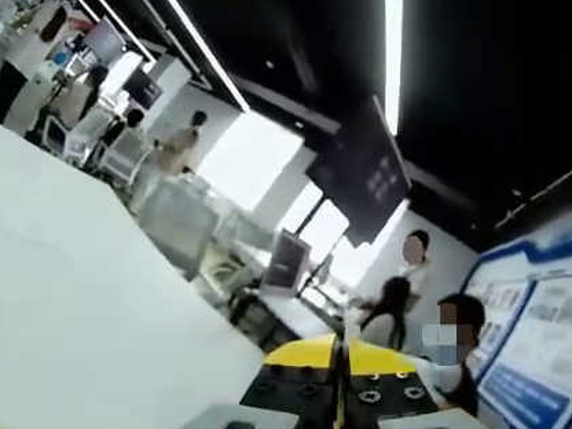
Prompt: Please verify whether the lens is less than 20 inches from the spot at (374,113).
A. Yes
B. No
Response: B.

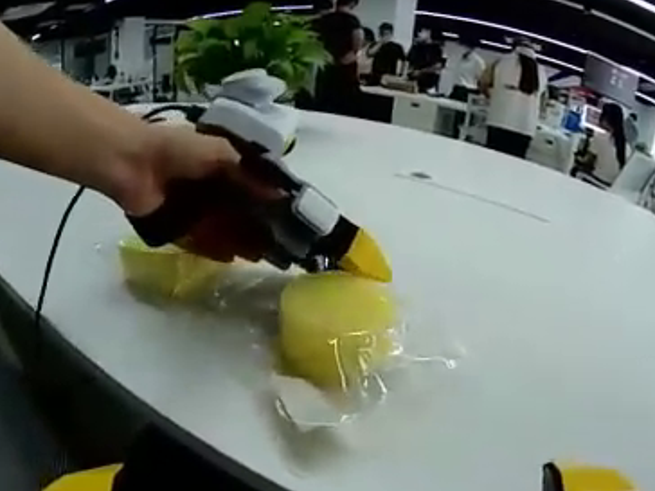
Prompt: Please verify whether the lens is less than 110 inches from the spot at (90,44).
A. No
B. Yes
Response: A.

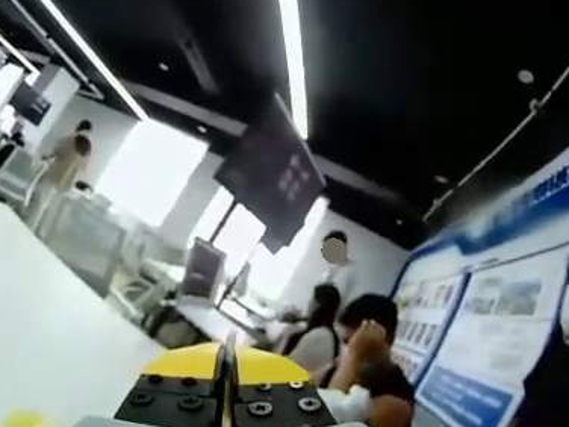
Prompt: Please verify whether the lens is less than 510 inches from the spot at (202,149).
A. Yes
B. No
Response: A.

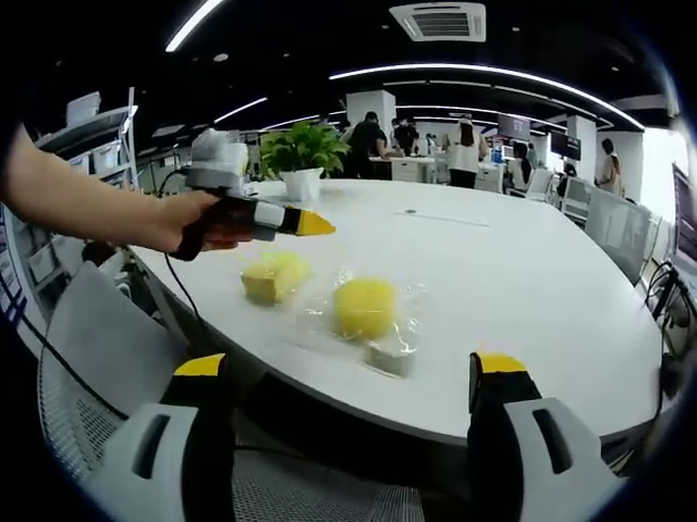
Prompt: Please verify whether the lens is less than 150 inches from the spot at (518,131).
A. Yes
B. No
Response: A.

